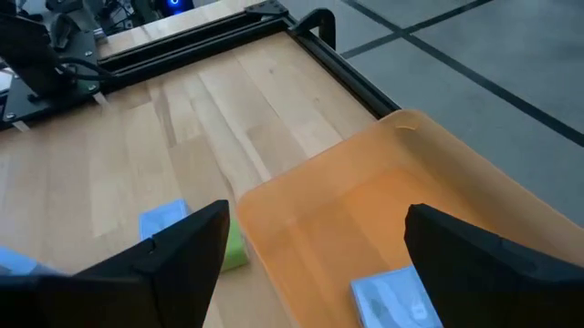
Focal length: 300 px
**Give the distance from the end effector fingertips to the orange tray at (366, 200). No need to be exact.**
Approx. 19 cm.

